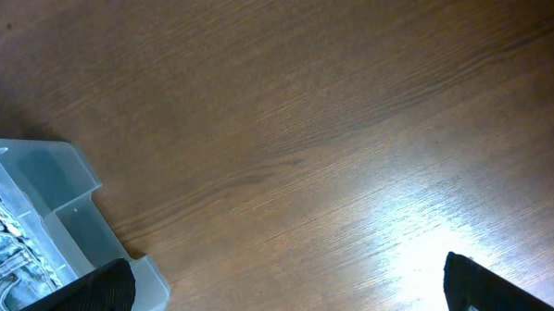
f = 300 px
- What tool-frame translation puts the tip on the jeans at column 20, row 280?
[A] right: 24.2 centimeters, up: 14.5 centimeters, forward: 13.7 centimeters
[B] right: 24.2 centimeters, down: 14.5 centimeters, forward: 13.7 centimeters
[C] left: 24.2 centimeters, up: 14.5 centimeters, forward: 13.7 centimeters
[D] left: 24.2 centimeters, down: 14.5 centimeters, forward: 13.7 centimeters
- [D] left: 24.2 centimeters, down: 14.5 centimeters, forward: 13.7 centimeters
